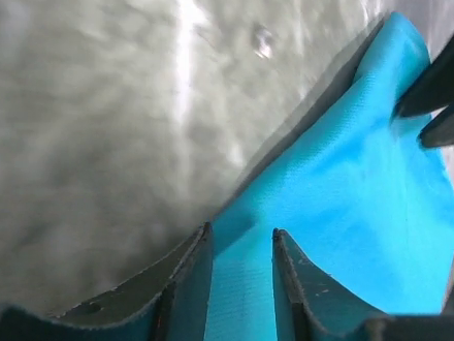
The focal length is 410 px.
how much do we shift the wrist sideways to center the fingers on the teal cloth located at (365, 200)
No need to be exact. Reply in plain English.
Probably 69 millimeters to the right.

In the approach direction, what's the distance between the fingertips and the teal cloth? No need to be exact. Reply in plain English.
65 millimeters more.

